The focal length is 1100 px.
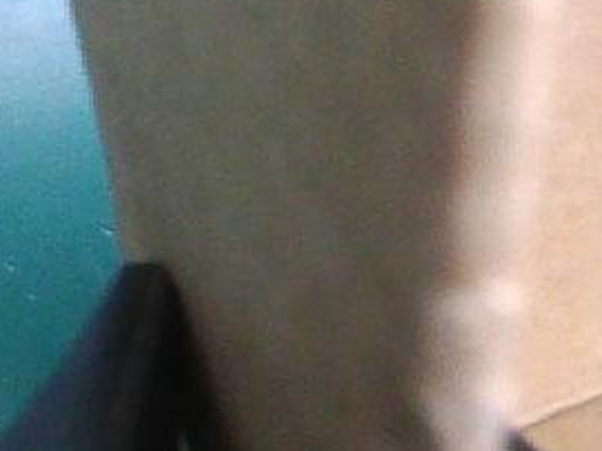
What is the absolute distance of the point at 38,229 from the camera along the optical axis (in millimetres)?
326

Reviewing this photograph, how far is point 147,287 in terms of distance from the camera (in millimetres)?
110

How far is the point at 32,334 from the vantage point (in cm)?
32.6

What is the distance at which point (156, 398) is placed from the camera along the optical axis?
0.311ft

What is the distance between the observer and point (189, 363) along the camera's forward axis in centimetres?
11.0

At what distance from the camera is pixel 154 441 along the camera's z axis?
92 millimetres

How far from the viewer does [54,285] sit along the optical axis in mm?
328

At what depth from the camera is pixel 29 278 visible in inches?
12.82
